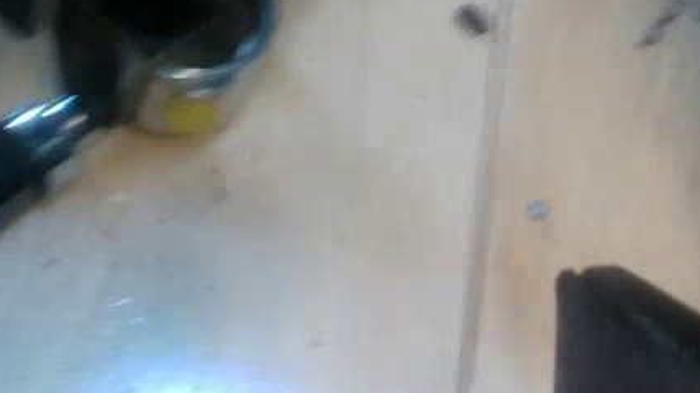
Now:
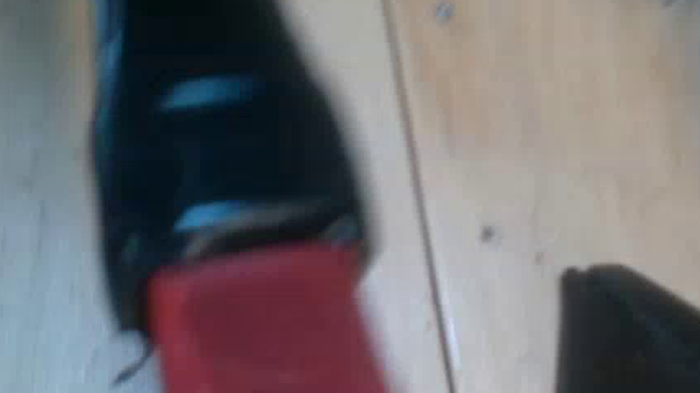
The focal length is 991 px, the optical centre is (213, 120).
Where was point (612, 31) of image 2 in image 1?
[688, 284]
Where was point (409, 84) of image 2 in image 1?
[486, 267]
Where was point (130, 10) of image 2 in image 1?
moved
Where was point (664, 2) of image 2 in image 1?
out of view
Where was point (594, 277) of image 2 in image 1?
on the gripper
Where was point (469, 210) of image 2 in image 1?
out of view
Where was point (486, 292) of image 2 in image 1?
out of view
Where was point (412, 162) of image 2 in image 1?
[469, 341]
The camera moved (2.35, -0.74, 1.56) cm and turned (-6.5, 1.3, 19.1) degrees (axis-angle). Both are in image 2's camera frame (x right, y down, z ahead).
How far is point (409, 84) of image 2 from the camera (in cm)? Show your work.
Same point in image 1: (486, 267)
Lens distortion: small
Corrected for the turn = (486, 267) rotated by (6.5, -1.3, -19.1) degrees = (475, 63)
Shift in x = 475 − 409 = 66 px
Pixels from centre = 475 − 213 = 262 px
Depth = (focal length × move right − pixels from centre × move ahead) / shift = (991 × 2.35 − 262 × 1.56) / 66 = (2328.85 − 408.72) / 66 = 1920.13 / 66 = 29.1 cm
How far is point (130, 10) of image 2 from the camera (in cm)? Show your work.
Same point in image 1: it moved, so can't triangulate
Depth by eye ≈ 18.2 cm
